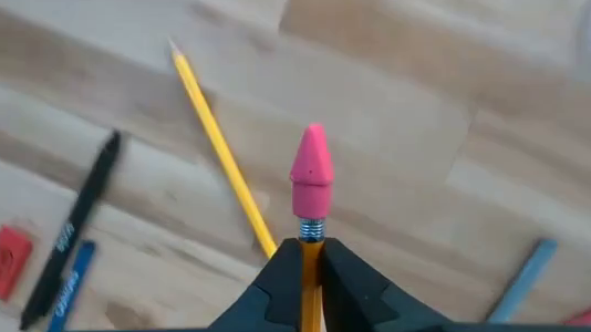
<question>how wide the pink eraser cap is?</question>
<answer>12 mm</answer>
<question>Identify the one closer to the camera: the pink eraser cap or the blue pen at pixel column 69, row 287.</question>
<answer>the pink eraser cap</answer>
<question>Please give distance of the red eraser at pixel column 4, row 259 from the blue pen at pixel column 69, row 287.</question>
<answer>49 mm</answer>
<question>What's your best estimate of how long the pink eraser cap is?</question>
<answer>26 mm</answer>
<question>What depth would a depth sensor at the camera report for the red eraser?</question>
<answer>234 mm</answer>
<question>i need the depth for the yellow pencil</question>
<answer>209 mm</answer>
